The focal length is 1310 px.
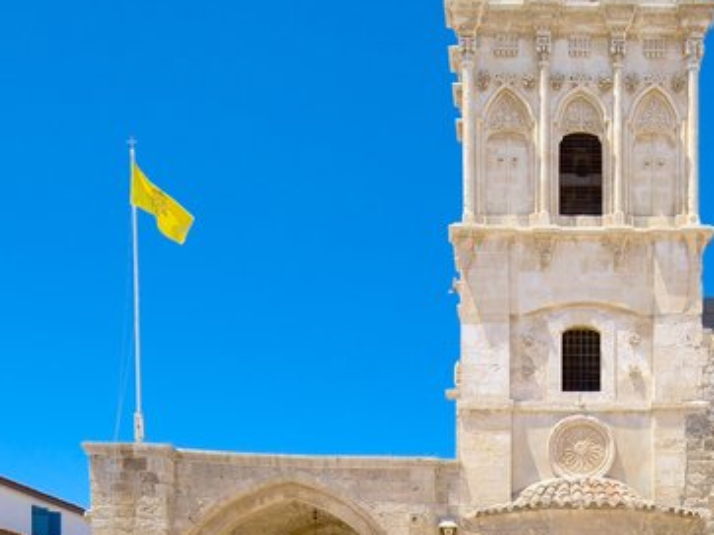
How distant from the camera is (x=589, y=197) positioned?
81.9 feet

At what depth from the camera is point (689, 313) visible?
23.7 m

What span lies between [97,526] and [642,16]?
13.5 metres

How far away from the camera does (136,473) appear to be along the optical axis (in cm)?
2318

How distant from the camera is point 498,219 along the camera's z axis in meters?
24.6

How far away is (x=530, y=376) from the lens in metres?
24.0

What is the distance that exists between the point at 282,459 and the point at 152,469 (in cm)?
218

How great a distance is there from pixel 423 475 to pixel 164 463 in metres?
4.43

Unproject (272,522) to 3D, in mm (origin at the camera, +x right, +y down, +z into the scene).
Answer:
(-1581, 4930, 25902)

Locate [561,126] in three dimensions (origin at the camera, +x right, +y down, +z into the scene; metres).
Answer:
(3.90, -2.69, 24.79)

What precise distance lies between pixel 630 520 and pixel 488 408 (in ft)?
12.5

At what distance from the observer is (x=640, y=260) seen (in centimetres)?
2411

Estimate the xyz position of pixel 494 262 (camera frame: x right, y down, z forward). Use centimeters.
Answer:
(257, -9, 2431)

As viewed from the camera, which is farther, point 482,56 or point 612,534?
point 482,56

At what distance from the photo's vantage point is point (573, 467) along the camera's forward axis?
77.2ft

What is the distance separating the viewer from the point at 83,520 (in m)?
40.7

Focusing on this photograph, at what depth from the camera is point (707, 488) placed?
22.7m

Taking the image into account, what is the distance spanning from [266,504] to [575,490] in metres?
5.54

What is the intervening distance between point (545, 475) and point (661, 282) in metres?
4.14

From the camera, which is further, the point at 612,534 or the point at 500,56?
the point at 500,56
